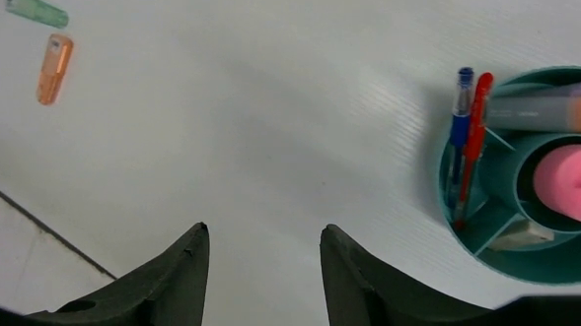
[request] Which side of centre would the dark-blue pen located at (459, 131) appear on in a copy of this photo wrongly mirrored left-to-right twice, left or right?
[reply] right
[request] Compared with the spot now at the image centre, does the red pen located at (485, 82) slip out of the picture earlier or later when the camera turns right?
[reply] later
